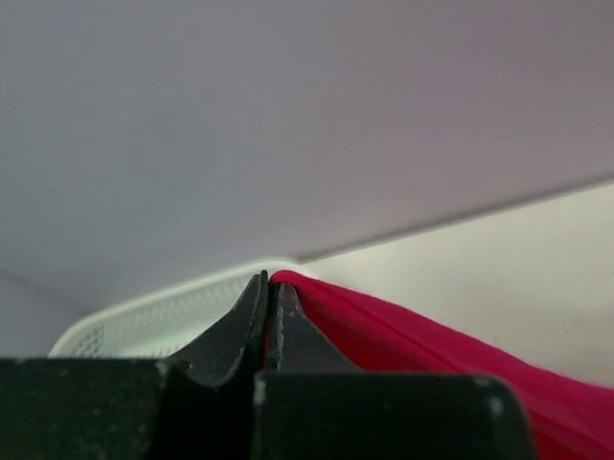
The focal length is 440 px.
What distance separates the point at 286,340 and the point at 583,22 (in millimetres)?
336

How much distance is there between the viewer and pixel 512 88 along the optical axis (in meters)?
0.352

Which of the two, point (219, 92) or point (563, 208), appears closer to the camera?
point (219, 92)

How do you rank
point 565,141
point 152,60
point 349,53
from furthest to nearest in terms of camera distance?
point 565,141, point 349,53, point 152,60

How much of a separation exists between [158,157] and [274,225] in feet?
0.530

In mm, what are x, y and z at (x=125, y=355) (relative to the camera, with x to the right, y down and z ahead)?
(-228, 157, 534)

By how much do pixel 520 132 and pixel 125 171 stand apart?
354 millimetres

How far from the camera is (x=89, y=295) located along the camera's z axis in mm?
566

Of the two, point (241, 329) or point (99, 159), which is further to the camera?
point (99, 159)

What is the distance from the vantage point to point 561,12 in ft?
0.971

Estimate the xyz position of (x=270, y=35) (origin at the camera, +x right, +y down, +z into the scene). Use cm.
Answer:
(-2.3, -12.3, 27.5)

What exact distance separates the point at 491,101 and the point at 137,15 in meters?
0.274

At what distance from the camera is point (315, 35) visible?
0.280m

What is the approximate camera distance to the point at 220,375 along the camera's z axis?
0.069 meters

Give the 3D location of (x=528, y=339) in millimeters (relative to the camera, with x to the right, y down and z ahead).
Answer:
(230, 114, 455)

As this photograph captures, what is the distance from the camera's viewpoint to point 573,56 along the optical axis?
1.089 feet

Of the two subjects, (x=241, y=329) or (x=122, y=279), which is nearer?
(x=241, y=329)

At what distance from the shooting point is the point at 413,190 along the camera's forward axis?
46.2 centimetres

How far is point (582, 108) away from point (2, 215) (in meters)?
0.532

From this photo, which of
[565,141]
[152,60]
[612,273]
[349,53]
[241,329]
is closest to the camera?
[241,329]

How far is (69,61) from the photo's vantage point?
0.874 ft

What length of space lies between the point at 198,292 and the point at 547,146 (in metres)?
0.392

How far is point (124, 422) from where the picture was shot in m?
0.031
